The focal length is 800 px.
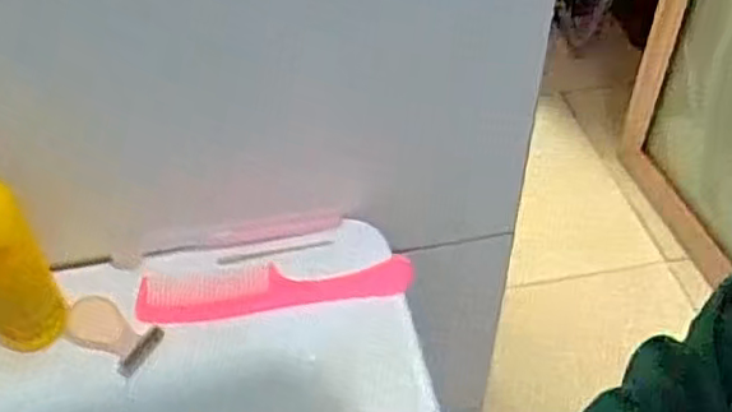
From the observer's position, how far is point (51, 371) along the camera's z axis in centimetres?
58.7

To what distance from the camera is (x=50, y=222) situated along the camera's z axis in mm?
625

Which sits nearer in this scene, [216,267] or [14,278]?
[14,278]

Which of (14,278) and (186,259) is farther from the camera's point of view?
(186,259)

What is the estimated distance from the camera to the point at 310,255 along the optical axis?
653mm

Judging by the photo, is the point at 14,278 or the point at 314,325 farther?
the point at 314,325

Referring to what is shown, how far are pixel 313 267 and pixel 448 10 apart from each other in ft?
0.747

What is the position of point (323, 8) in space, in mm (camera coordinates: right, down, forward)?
(-31, -144, 588)

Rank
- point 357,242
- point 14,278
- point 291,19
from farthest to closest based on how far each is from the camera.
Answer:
point 357,242 > point 291,19 > point 14,278

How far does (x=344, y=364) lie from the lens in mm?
593

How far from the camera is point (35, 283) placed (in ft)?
1.798

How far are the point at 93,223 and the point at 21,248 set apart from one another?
0.106 meters

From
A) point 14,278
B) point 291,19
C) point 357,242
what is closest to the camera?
point 14,278

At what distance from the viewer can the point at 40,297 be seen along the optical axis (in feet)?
1.824

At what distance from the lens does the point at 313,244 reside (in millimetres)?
651

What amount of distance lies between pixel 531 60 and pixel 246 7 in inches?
9.85

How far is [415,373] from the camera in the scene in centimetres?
57.1

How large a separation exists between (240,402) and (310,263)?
126 millimetres

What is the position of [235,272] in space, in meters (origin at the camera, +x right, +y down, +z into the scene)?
(-0.104, 0.053, 0.635)

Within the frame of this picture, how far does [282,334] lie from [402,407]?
0.352 ft

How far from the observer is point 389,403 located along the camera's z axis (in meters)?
0.571

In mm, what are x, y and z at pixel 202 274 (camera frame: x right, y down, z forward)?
(-130, 55, 629)

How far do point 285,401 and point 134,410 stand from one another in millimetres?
114
